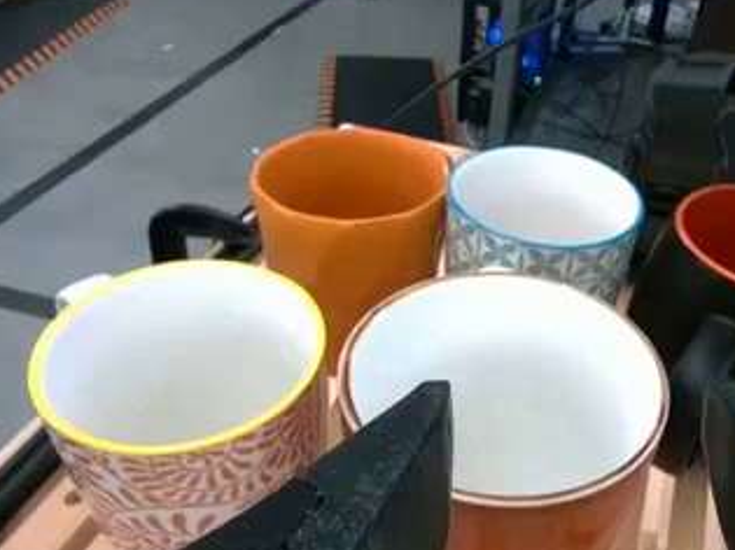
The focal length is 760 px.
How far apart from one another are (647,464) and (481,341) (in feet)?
0.20

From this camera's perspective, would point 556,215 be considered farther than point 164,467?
Yes

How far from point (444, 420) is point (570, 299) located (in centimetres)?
15.3

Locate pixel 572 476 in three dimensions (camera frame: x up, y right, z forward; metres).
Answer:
(-0.052, 0.053, 0.188)

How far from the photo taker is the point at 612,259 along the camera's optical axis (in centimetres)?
29.6

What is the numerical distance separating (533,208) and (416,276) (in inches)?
2.43

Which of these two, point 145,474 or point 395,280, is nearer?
point 145,474

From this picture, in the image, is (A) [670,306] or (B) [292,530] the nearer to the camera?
(B) [292,530]

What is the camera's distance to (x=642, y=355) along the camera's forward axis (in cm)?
21.8

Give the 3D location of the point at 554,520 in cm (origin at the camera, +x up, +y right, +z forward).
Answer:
(-6.3, 4.7, 18.6)

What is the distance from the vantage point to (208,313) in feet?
0.86

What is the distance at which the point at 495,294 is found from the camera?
0.24 m

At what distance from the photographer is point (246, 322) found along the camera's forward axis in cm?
26.0

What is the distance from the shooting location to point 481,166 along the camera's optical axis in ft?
1.11

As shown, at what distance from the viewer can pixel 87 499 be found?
243mm

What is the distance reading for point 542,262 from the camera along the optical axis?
0.951ft

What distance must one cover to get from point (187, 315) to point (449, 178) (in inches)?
5.10
